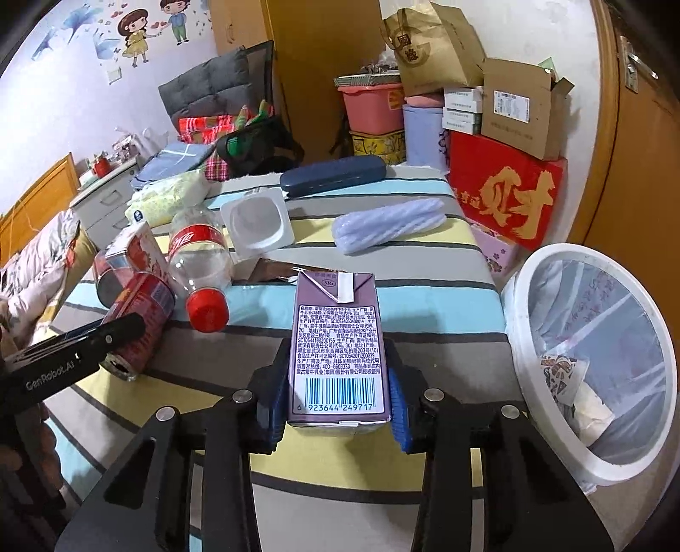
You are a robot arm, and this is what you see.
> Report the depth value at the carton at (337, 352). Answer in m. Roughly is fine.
0.09
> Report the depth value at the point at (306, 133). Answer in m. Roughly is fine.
0.89
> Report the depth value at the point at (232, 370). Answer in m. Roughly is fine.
0.16
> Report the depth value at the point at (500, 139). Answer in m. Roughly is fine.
0.56
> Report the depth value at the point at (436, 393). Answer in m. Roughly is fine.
0.07
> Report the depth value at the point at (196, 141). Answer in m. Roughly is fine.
0.72
